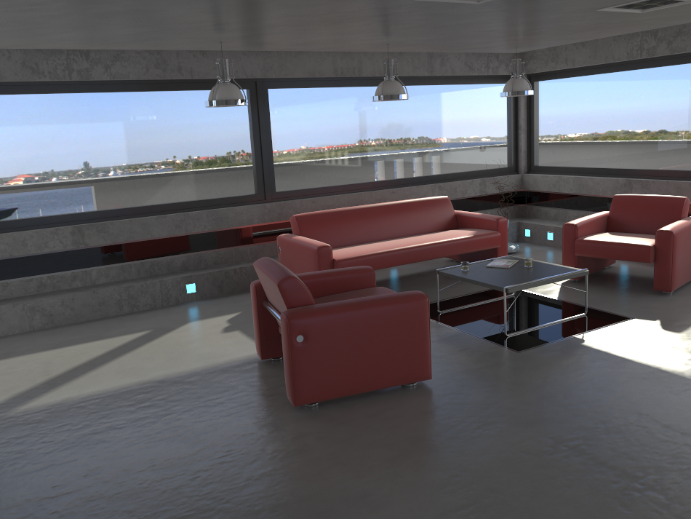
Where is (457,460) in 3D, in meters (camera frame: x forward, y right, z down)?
(3.56, 0.61, 1.10)

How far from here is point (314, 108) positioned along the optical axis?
8.20m

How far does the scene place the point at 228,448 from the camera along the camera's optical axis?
3.85m

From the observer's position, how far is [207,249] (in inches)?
300

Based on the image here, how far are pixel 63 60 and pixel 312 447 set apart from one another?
497 centimetres

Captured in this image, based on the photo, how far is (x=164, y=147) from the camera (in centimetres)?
735

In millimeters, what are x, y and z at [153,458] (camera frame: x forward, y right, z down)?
(3781, -1118, 1158)

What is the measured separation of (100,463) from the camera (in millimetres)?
3758

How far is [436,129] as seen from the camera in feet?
30.2

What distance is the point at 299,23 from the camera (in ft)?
16.4

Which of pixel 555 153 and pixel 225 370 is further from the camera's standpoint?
pixel 555 153

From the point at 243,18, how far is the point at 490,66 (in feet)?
18.3

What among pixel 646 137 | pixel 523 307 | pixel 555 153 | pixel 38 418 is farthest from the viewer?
pixel 555 153

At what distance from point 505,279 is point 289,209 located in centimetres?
326

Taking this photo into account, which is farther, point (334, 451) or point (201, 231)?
point (201, 231)

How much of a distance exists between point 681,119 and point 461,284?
342cm

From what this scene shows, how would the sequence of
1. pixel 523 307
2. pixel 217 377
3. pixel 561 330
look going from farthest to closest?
pixel 523 307 > pixel 561 330 > pixel 217 377

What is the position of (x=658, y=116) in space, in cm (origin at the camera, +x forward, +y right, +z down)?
(804, 392, -180)

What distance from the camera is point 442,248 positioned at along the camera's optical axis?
7215mm

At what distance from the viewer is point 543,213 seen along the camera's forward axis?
9.69 m

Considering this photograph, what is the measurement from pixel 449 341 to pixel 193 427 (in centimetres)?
231

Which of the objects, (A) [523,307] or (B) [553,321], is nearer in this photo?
(B) [553,321]

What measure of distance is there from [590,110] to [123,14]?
6.74 m
